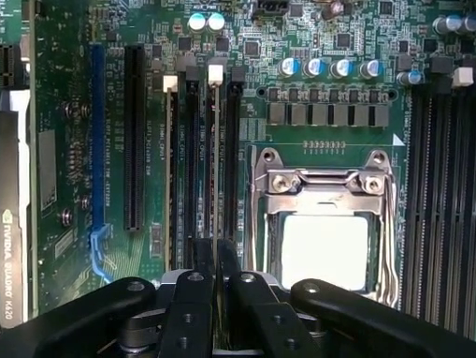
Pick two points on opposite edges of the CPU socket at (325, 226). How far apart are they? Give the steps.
Actual size: about 7.3 cm
Endpoints: (252, 225), (395, 228)
Apparent size = sqrt((395 - 252)^2 + (228 - 225)^2) = 143 px
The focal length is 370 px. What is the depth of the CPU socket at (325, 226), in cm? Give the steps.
Distance from the camera = focal length * actual size / apparent size = 370 * 7.3 / 143 = 18.9 cm
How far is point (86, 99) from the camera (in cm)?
16.6
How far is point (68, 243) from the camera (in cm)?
14.6
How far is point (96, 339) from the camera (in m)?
0.088
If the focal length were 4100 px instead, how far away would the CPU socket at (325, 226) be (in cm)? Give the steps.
Distance from the camera = focal length * actual size / apparent size = 4100 * 7.3 / 143 = 209.3 cm
